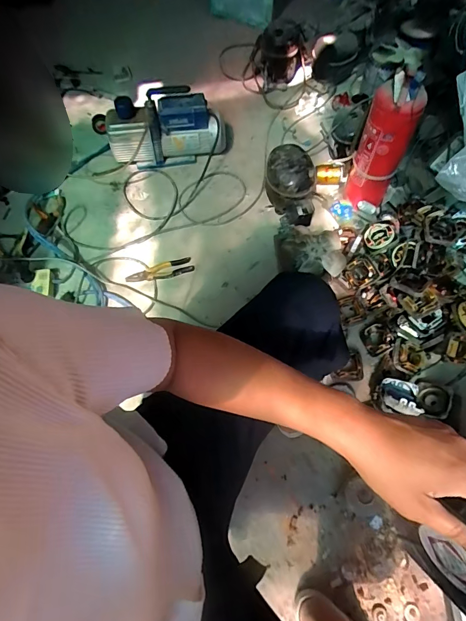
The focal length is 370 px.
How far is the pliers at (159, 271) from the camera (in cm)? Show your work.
Edge pixels: (125, 280), (194, 265)
Physical size across the view ≈ 21.2 cm
Size in the image = sqrt((194 - 125)^2 + (280 - 265)^2) = 71 px
Distance from the camera = focal length * physical size / size in the image = 370 * 21.2 / 71 = 110.5 cm
